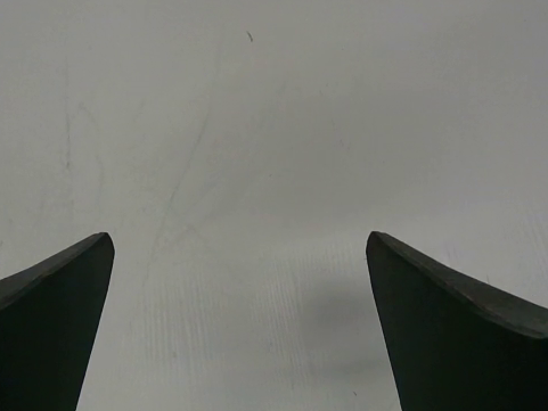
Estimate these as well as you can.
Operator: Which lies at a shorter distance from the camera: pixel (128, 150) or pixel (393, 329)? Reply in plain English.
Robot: Out of pixel (128, 150) and pixel (393, 329), closest to the camera is pixel (393, 329).
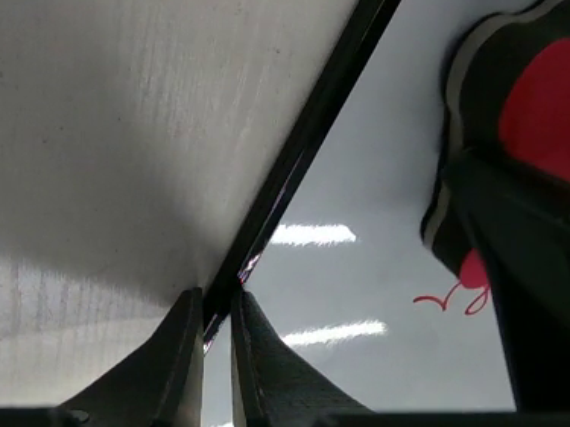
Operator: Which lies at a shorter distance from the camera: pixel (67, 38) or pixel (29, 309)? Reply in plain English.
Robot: Out of pixel (67, 38) and pixel (29, 309), closest to the camera is pixel (67, 38).
